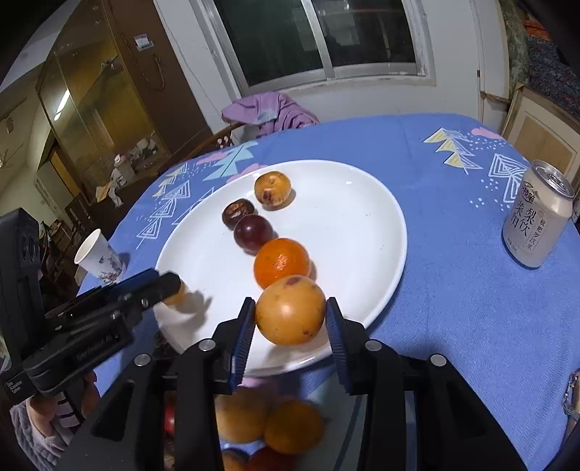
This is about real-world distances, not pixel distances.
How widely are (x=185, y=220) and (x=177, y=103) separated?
1.157m

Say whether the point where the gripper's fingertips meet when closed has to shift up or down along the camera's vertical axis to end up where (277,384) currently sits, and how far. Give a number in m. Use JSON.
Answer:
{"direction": "down", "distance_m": 0.066}

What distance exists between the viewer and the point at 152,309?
8.93 inches

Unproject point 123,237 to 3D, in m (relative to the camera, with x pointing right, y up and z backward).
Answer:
(-0.366, 0.021, -0.385)

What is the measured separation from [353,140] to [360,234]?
0.219 meters

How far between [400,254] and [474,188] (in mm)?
181

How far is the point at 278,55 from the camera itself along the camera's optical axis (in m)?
0.948

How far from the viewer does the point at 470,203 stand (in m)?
0.194

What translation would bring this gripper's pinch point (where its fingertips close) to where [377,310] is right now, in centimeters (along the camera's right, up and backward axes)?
(5.1, -0.2, 0.4)

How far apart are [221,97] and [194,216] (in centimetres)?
121.5

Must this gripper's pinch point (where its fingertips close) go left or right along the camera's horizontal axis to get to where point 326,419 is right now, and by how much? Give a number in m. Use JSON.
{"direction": "right", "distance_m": 0.023}

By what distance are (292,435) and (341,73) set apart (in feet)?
4.579

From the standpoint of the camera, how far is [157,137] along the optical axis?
35.58 inches

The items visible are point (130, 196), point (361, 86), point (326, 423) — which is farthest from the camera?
point (130, 196)

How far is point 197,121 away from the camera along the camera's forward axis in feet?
3.698

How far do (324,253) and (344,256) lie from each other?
2.0 centimetres

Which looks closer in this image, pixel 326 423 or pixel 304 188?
pixel 326 423

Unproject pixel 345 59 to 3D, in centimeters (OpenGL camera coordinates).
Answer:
(29.7, 103.7, -87.8)

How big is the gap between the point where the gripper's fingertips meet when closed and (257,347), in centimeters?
5.7

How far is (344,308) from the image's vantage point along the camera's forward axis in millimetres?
159

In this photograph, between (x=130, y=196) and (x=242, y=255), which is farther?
(x=130, y=196)

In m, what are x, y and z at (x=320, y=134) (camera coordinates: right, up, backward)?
(0.055, 0.213, -0.381)

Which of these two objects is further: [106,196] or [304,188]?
[106,196]

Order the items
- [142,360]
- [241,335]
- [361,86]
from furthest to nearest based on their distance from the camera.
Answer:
1. [361,86]
2. [241,335]
3. [142,360]

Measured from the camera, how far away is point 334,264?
0.194 metres

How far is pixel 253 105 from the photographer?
0.875 meters

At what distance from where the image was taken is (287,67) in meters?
1.002
